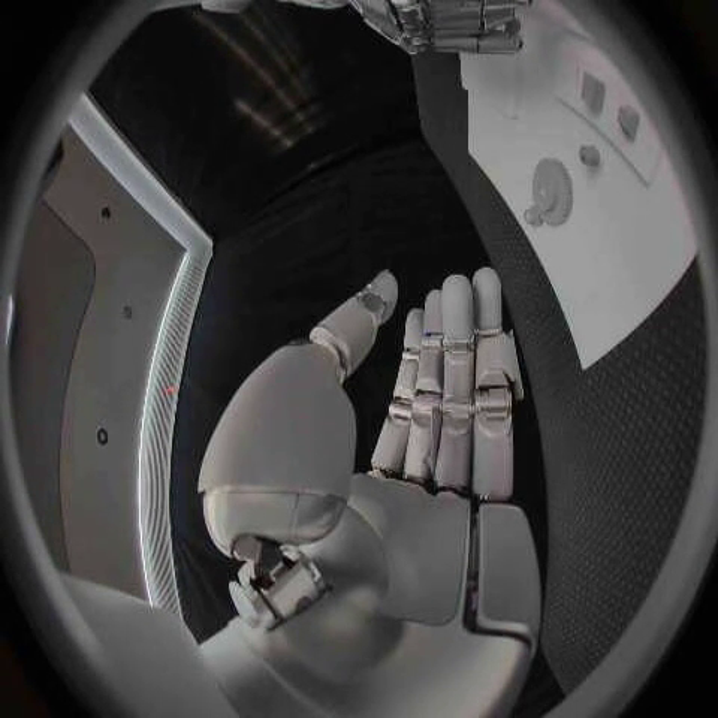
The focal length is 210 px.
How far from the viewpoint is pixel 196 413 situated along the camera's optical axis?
924mm

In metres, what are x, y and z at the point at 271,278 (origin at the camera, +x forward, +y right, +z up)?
(0.946, -0.465, 0.333)

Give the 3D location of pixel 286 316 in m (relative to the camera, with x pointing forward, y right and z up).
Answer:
(0.830, -0.327, 0.151)

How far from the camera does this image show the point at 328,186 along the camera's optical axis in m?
1.010

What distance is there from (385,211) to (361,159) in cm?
48.2

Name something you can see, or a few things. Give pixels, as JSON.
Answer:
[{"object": "board", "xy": [634, 255]}]

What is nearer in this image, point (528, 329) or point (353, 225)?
point (528, 329)

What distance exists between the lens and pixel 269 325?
856mm

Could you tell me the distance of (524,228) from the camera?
21.2 cm

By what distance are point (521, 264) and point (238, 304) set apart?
1.226m

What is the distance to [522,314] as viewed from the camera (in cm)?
28.5

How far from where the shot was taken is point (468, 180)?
1.170ft

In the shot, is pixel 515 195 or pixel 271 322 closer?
pixel 515 195

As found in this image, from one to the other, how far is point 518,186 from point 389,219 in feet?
2.138

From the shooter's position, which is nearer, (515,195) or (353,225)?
(515,195)

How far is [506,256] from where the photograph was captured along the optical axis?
11.75 inches

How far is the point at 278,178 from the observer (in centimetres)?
113.0

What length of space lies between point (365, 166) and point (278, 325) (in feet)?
2.787
